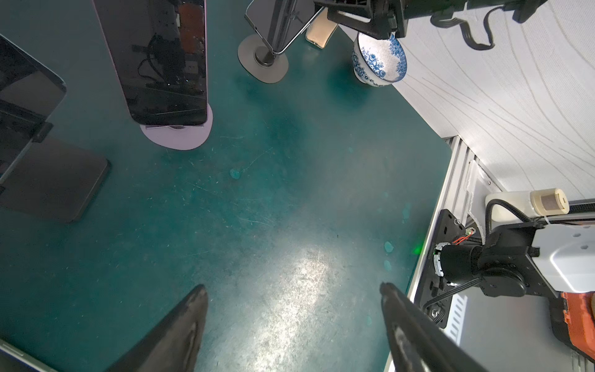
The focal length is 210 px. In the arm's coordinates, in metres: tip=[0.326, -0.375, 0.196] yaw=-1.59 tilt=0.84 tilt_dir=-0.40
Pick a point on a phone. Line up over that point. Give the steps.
Phone: pixel (153, 31)
Where the gripper would land: (234, 266)
Gap right in the picture: about -0.090 m
Gap up in the picture: about 0.171 m
Picture right, in the arm's axes = (cos(yaw), sin(yaw)) = (cos(-1.59), sin(-1.59)) = (-0.019, -1.000)
Picture up, in the arm's axes = (-sin(yaw), cos(yaw)) = (1.000, -0.019)
Move = gap right * picture right + gap up * picture up = -0.090 * (-0.019, -1.000) + 0.171 * (1.000, -0.019) = (0.173, 0.087) m
Target = tip + move = (0.326, -0.375) + (0.173, 0.087) = (0.499, -0.288) m
Distance to move = sqrt(0.173^2 + 0.087^2) = 0.194 m
Lined up before the move (within 0.02 m)? 0.194 >= 0.02, so no
